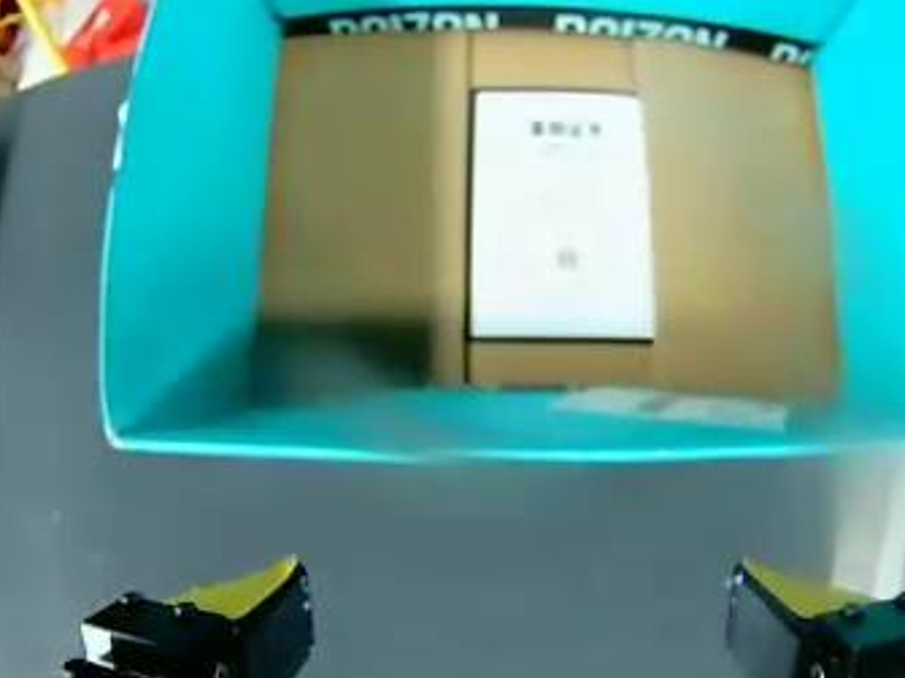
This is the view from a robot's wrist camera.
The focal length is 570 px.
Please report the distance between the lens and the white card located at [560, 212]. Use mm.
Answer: 345 mm
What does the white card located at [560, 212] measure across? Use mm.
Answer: 111 mm
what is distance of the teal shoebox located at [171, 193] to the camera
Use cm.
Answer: 23.3 cm
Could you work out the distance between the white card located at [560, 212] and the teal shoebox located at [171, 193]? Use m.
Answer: 0.226 m
